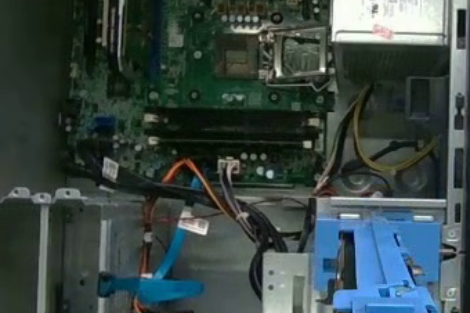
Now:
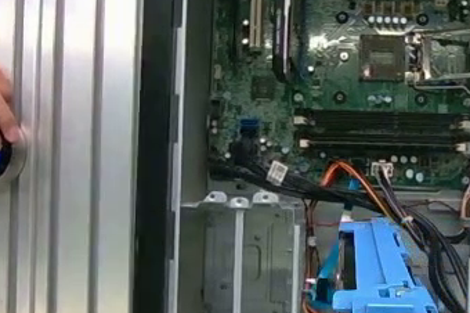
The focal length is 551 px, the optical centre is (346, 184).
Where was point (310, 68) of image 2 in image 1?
[163, 67]
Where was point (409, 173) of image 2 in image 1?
[260, 170]
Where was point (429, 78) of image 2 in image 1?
[280, 76]
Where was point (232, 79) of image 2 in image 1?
[89, 78]
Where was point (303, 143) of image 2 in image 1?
[151, 140]
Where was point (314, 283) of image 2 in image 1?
[149, 278]
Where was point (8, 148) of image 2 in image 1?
out of view
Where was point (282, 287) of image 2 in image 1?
hidden
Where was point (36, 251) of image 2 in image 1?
out of view
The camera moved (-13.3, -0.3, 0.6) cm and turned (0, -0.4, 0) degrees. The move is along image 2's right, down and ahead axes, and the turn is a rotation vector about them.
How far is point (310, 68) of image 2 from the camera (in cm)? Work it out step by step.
In image 1: (163, 67)
Lens distortion: small
Without the rotation = (163, 67) rotated by (0, 0.4, 0) degrees = (167, 67)
Disparity in x = 167 - 310 = -143 px
Pixels from centre = 167 - 346 = -179 px
Depth = (focal length * move right - pixels from centre * move ahead) / disparity = (551 * (-13.3) - (-179) * 0.6) / (-143) = (-7328.3 - (-107.4)) / (-143) = -7220.9 / (-143) = 50.5 cm
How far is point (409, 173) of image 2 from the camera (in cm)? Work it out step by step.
In image 1: (260, 170)
Lens distortion: small
Without the rotation = (260, 170) rotated by (0, 0.4, 0) degrees = (264, 170)
Disparity in x = 264 - 409 = -145 px
Pixels from centre = 264 - 346 = -82 px
Depth = (focal length * move right - pixels from centre * move ahead) / disparity = (551 * (-13.3) - (-82) * 0.6) / (-145) = (-7328.3 - (-49.2)) / (-145) = -7279.1 / (-145) = 50.2 cm
